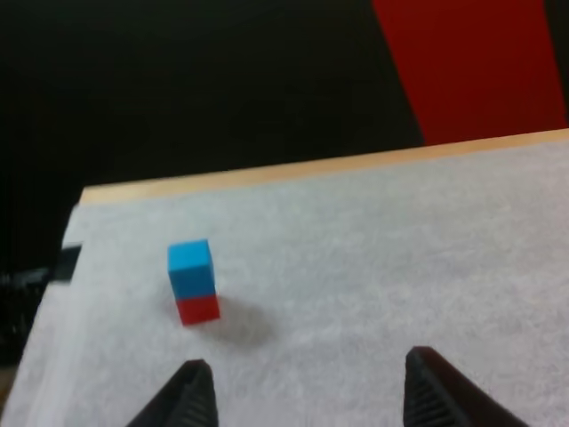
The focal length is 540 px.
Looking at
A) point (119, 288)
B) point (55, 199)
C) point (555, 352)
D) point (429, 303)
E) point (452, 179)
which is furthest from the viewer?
point (55, 199)

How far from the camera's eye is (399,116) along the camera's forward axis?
1.044 meters

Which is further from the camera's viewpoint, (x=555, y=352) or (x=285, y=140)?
(x=285, y=140)

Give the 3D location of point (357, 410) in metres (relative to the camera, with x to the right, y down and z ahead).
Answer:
(0.051, 0.155, 0.451)

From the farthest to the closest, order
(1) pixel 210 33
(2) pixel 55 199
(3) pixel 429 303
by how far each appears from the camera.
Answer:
(2) pixel 55 199 → (1) pixel 210 33 → (3) pixel 429 303

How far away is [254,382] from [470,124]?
788 millimetres

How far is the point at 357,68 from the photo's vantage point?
0.978 meters

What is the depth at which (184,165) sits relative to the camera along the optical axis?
40.75 inches

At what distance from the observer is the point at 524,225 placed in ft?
2.071

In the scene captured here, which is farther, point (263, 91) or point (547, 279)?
point (263, 91)

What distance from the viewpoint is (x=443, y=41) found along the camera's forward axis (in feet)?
3.197

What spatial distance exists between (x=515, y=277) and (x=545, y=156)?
0.261 m

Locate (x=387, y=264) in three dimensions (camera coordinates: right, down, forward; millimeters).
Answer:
(100, 45, 592)

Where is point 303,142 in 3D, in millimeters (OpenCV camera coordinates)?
(15, -155, 1042)

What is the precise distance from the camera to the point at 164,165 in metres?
1.031

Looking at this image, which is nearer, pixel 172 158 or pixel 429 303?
pixel 429 303

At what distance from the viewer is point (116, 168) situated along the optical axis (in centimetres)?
102.4

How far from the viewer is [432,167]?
0.743 meters

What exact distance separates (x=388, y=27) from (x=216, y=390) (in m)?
0.713

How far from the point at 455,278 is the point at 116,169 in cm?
69.9

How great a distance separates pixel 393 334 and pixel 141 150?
0.663m

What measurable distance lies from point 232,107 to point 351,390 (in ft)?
2.118

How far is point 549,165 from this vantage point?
2.392 ft
